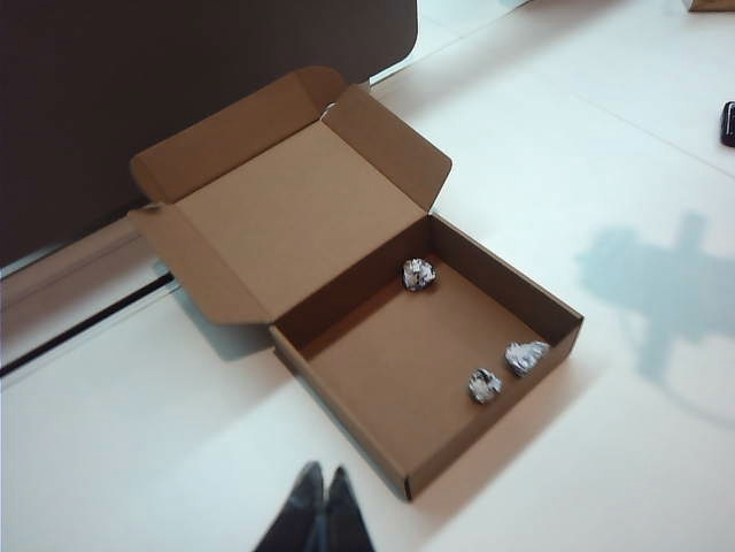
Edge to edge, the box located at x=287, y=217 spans 23.8 cm.
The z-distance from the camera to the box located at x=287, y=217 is 53.2 cm.
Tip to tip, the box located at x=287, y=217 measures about 41.6 cm.
